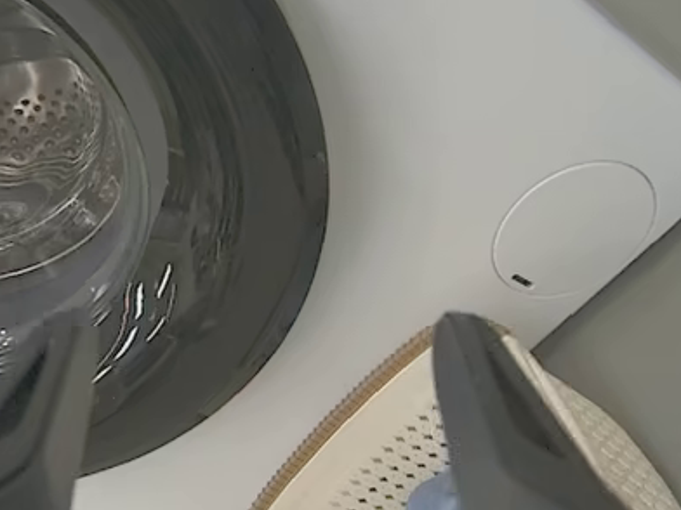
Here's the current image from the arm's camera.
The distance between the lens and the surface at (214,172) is 43 centimeters.
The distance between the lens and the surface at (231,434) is 62 centimeters.
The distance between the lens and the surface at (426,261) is 55 centimeters.
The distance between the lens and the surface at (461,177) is 52 centimeters.
